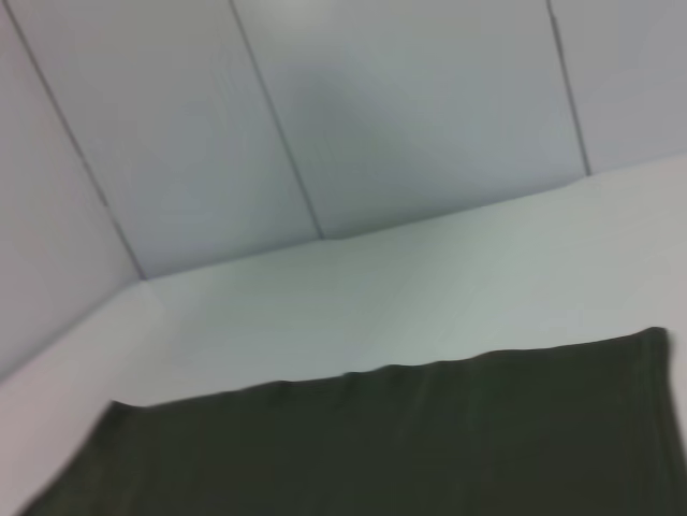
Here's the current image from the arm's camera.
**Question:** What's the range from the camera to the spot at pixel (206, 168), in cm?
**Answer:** 101.4cm.

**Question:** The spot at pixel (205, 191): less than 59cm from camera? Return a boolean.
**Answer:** False

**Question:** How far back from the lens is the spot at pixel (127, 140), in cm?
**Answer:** 104.2cm.

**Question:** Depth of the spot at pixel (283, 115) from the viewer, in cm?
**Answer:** 92.6cm.

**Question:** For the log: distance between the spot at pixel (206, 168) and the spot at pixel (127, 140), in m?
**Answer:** 0.142m.

